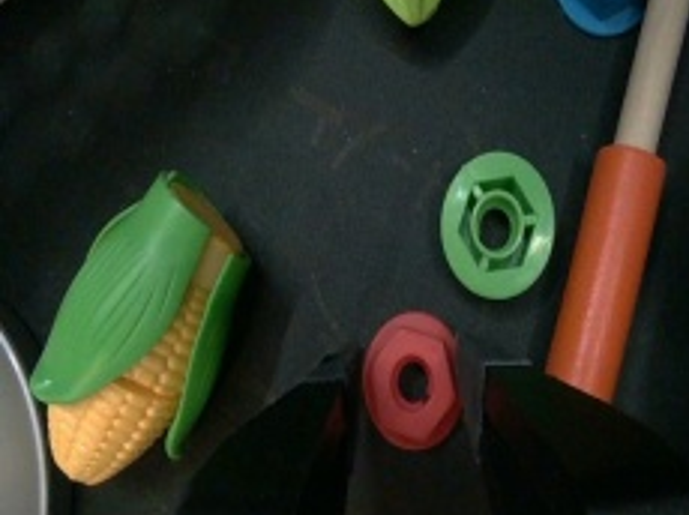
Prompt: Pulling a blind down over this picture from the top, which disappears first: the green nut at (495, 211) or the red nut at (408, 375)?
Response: The green nut.

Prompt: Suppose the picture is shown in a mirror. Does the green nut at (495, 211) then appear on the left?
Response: Yes.

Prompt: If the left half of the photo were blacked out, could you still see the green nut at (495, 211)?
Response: Yes.

